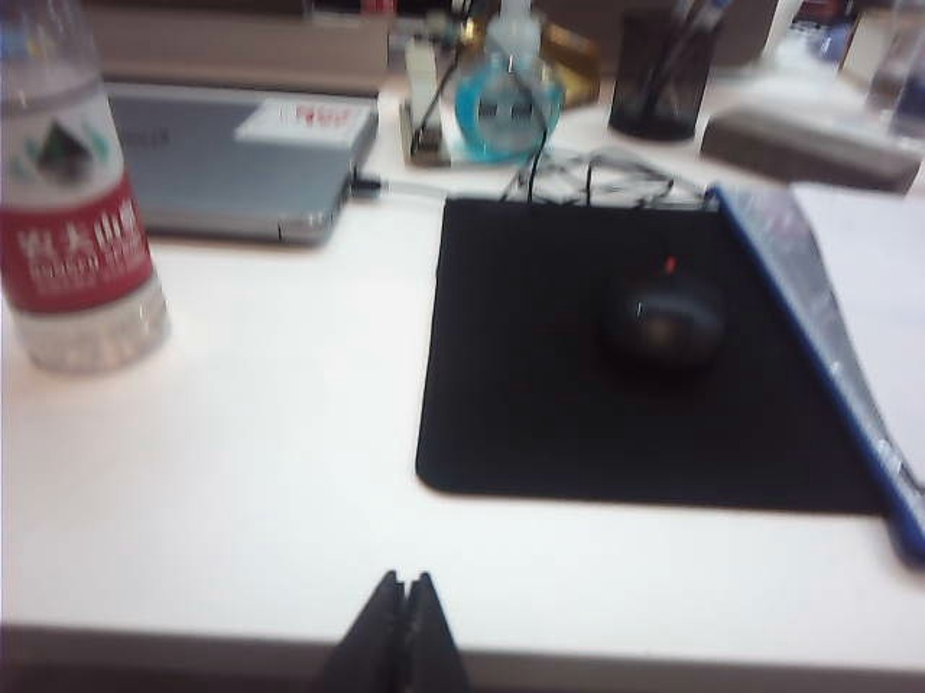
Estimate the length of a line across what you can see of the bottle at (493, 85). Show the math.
Real size: about 7.4 cm
Edges: (456, 98), (545, 67)
Size in the image = sqrt((545 - 456)^2 + (98 - 67)^2) = 94 px
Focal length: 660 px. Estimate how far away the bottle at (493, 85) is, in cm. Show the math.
Distance from the camera = focal length * real size / size in the image = 660 * 7.4 / 94 = 52.0 cm
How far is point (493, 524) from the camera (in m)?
0.248
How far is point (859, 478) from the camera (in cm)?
27.2
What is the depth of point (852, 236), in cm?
42.0
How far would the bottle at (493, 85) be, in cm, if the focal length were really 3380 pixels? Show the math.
Distance from the camera = focal length * real size / size in the image = 3380 * 7.4 / 94 = 266.1 cm
